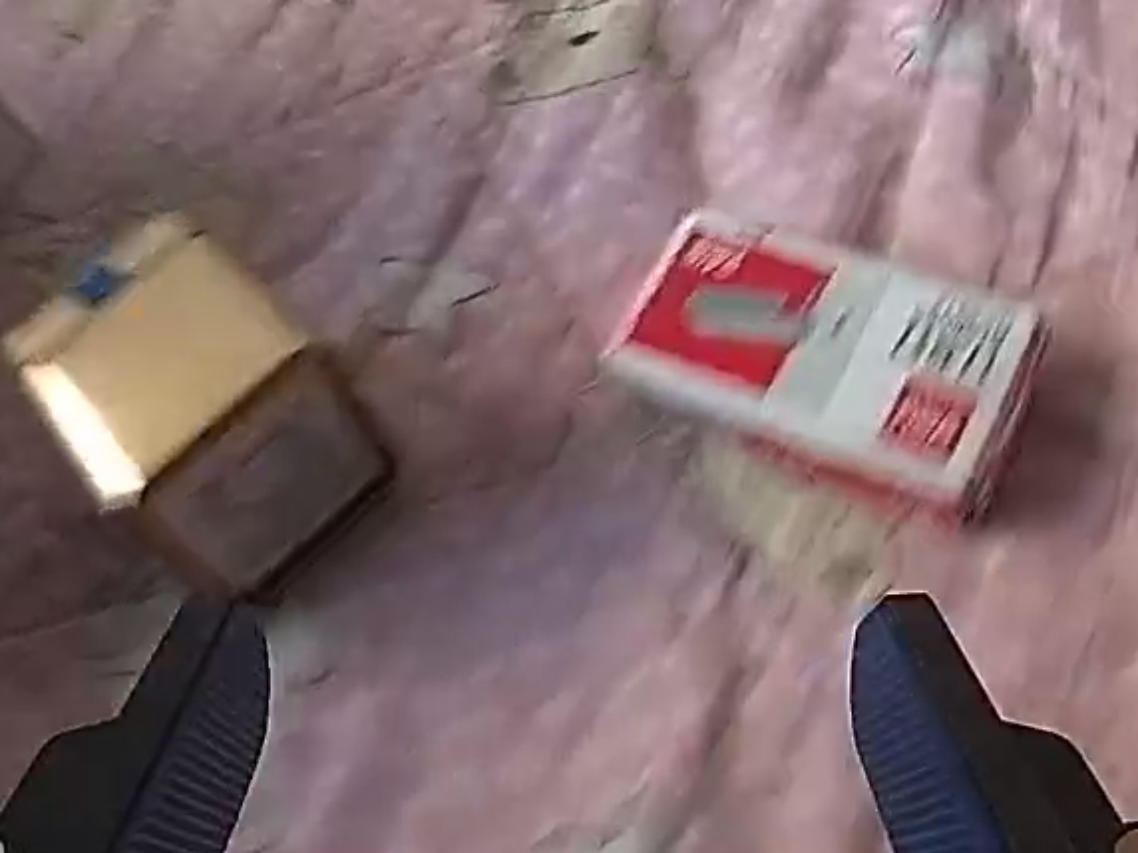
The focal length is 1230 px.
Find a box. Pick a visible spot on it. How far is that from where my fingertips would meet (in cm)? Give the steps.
Where the fingertips would meet: pixel (566, 636), depth ≈ 12.9 cm
Box: pixel (860, 372), depth ≈ 20.2 cm
Ahead = object depth − fingertip depth = 20.2 − 12.9 = 7.3 cm
Right of the fingertips ≈ 5.0 cm
Down from the fingertips ≈ -2.4 cm
Distance = √(ahead² + right² + down²) = √(7.3² + 5.0² + (-2.4)²) = 9.2 cm
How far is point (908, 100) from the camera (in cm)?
25.6
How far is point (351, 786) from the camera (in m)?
0.195
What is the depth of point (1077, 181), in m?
0.232
